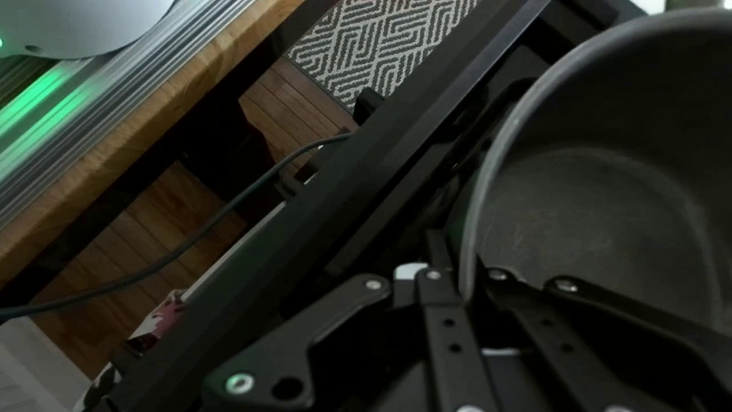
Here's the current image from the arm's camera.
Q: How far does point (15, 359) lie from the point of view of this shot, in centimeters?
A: 93.9 centimeters.
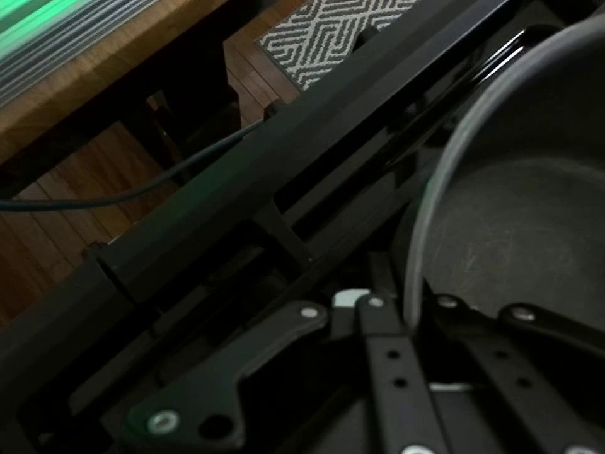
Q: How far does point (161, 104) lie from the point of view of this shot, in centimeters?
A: 53.7 centimeters.
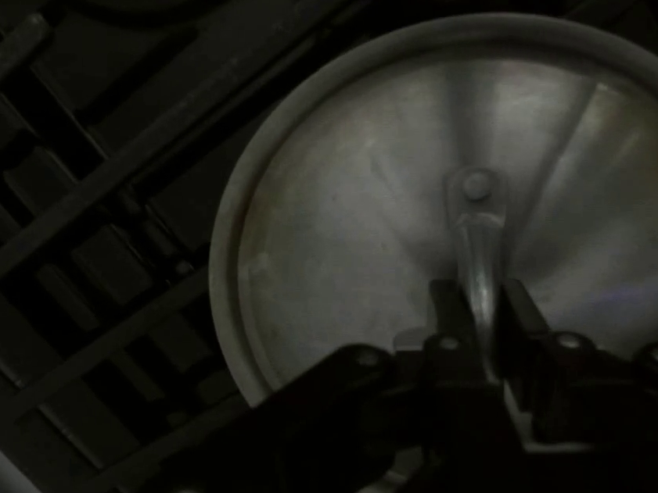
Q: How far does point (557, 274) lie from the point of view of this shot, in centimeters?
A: 16.8 centimeters.
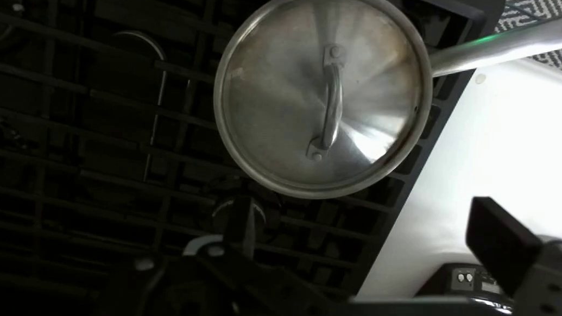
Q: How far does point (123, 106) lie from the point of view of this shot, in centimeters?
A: 45.9 centimeters.
